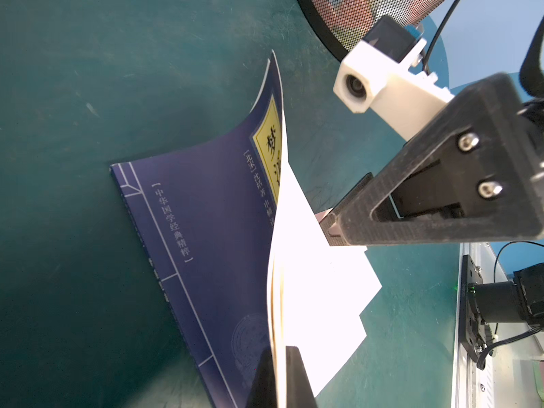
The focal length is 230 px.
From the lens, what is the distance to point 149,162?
0.477ft

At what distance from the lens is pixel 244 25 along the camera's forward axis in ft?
0.787

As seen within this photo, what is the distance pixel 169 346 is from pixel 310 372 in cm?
8.7

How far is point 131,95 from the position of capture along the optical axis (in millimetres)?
154

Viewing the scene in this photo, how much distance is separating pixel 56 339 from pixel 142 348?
0.035 metres

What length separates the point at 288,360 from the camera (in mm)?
80

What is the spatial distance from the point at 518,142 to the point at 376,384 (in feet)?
0.694

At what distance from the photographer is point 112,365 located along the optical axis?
111mm

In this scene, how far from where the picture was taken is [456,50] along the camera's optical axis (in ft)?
1.446

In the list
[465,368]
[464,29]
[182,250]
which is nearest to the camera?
[182,250]

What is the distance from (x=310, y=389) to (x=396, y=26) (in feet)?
0.624

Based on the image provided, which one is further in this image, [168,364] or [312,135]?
[312,135]

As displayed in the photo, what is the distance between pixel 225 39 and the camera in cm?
21.7

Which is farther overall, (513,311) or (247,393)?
(513,311)

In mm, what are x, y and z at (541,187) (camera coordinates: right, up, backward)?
(109, 6, -86)

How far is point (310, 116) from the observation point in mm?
261

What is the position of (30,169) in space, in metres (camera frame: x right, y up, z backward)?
(-0.114, 0.015, -0.117)

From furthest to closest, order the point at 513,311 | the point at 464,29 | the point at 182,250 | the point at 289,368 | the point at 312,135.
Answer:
the point at 464,29 → the point at 513,311 → the point at 312,135 → the point at 182,250 → the point at 289,368

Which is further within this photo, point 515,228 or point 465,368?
point 465,368

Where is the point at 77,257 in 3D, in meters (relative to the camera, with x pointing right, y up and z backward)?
(-0.094, -0.024, -0.116)

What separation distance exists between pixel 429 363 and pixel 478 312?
0.606 ft

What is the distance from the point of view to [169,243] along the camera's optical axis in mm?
136

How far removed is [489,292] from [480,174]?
0.405 meters
